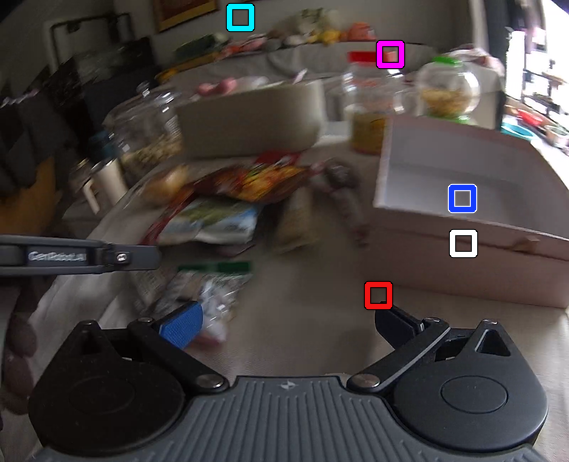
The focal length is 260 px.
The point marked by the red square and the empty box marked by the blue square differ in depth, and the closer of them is the point marked by the red square.
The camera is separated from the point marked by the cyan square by 161.5 cm.
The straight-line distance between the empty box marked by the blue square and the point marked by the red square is 16.4 cm.
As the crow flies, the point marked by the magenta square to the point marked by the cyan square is 220.8 cm.
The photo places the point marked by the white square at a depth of 13.5 cm.
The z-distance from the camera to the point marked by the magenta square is 26.3 cm.
